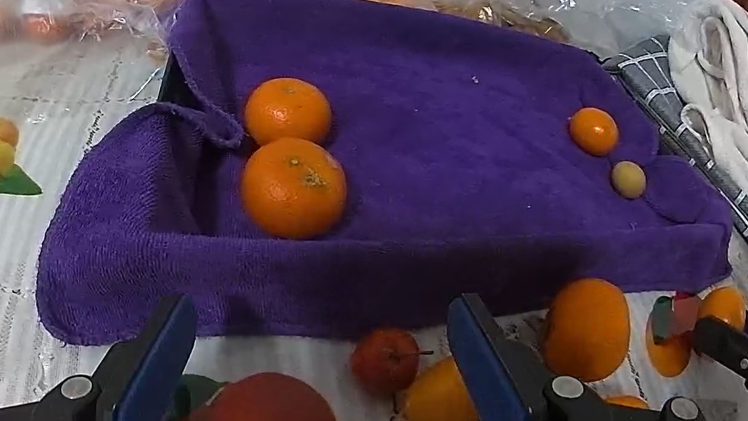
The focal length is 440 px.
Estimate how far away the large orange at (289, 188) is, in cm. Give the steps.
Physical size ≈ 3.9 cm
Endpoints: (241, 188), (346, 188)
Size in the image = 346 − 241 = 105 px
Distance = focal length × physical size / size in the image = 440 × 3.9 / 105 = 16.3 cm
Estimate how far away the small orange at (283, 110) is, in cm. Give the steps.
Physical size ≈ 3.9 cm
Endpoints: (245, 112), (330, 109)
Size in the image = √((330 − 245)² + (112 − 109)²) = 85 px
Distance = focal length × physical size / size in the image = 440 × 3.9 / 85 = 20.2 cm
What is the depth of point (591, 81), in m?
0.31
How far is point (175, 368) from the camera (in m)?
0.09
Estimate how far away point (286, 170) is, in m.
0.16
